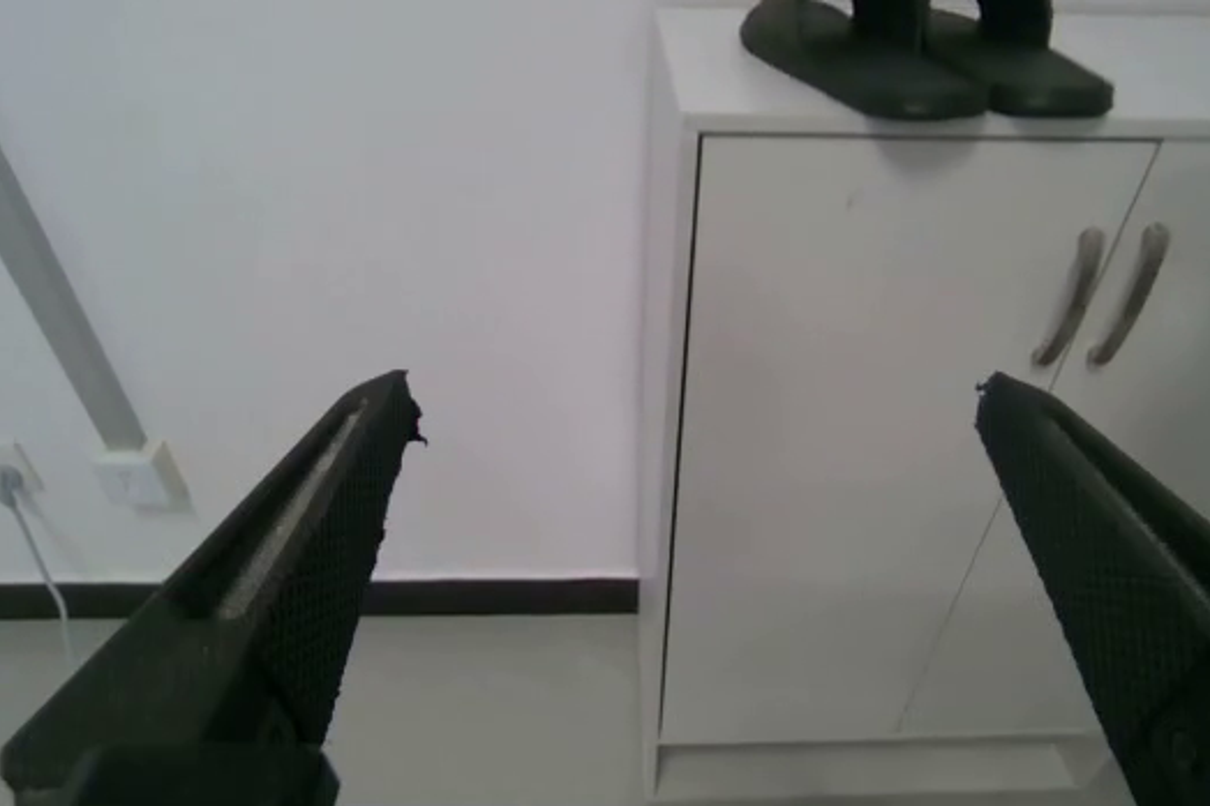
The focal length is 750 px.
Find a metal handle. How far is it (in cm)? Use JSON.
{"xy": [1091, 241], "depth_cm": 41.8}
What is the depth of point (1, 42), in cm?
58.0
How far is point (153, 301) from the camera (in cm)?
71.7
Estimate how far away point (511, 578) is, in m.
0.973
